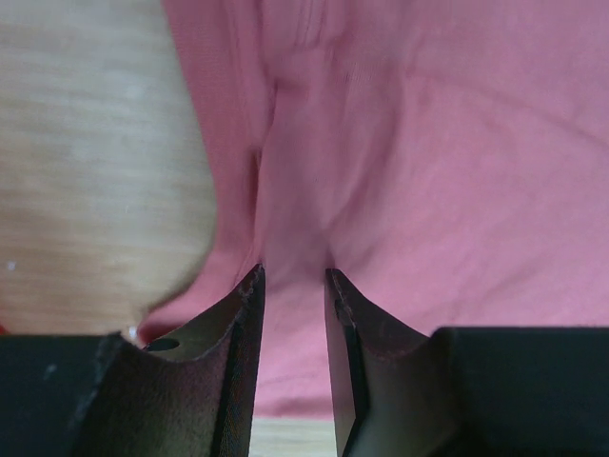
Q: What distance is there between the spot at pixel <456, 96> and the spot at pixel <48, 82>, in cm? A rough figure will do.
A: 13cm
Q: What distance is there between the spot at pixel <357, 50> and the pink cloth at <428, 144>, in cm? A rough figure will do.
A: 4cm
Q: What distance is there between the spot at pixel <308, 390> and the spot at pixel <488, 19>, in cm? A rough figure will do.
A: 18cm
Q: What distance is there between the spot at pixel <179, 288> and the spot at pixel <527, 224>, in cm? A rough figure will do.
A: 15cm
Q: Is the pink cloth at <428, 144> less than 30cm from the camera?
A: yes
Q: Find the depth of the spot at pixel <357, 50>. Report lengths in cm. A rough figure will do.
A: 11cm
